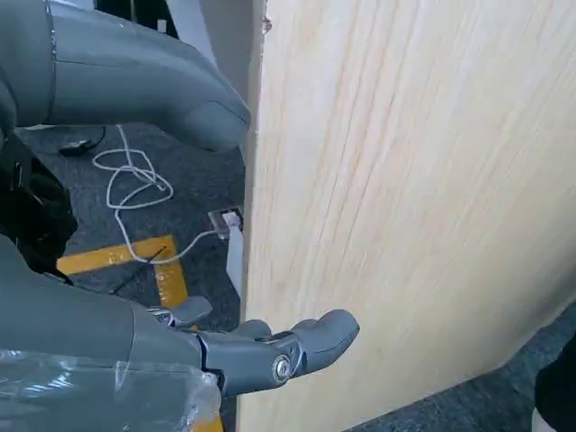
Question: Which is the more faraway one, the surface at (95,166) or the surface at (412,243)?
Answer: The surface at (95,166).

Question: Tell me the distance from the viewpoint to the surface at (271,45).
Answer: Approx. 18 centimeters.

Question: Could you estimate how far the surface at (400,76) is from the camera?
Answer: Approx. 23 centimeters.

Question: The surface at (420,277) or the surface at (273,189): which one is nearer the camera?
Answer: The surface at (273,189).

